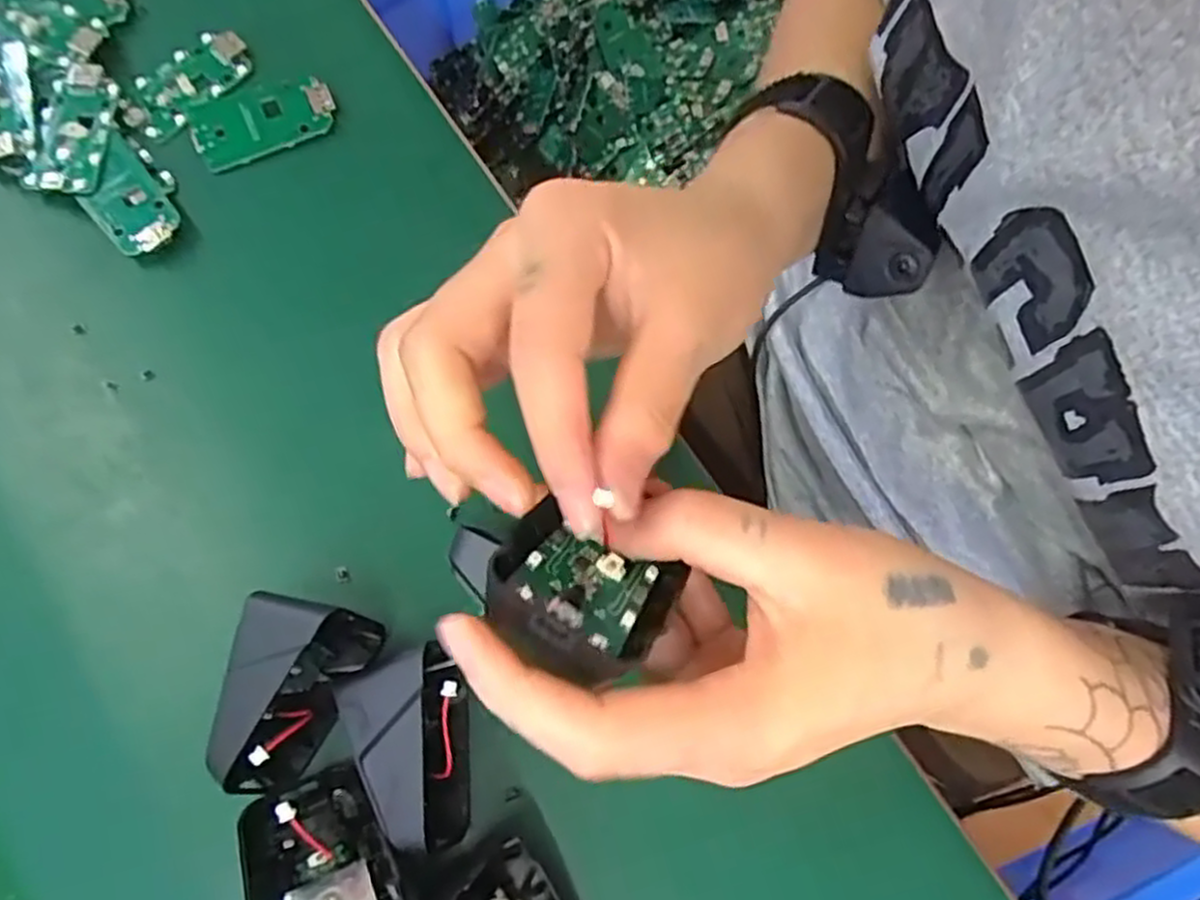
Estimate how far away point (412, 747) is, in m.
0.248
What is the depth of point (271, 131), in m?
0.346
